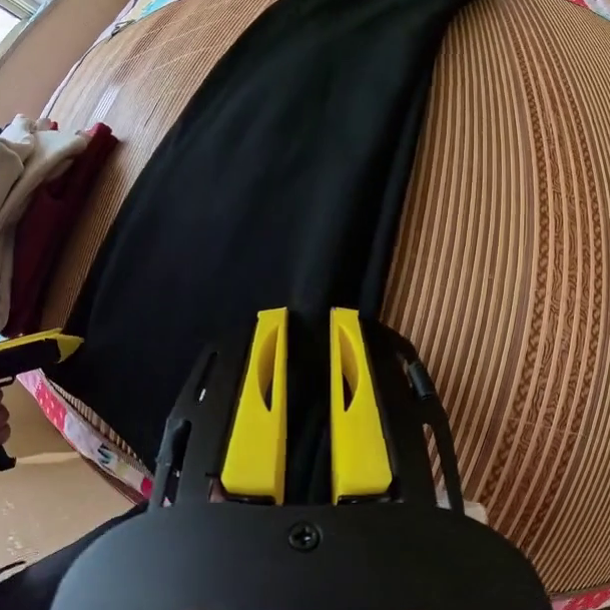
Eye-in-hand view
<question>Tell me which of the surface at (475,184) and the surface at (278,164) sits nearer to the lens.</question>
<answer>the surface at (475,184)</answer>
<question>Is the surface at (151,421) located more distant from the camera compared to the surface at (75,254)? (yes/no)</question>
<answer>no</answer>
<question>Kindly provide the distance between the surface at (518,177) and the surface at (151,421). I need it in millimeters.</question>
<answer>about 353 mm</answer>
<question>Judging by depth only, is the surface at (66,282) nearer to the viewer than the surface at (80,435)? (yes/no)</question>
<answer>no</answer>
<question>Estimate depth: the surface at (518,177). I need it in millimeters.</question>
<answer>about 164 mm</answer>
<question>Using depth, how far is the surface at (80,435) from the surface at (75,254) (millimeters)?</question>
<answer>about 231 mm</answer>
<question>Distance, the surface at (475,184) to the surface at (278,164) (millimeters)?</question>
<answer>about 149 mm</answer>
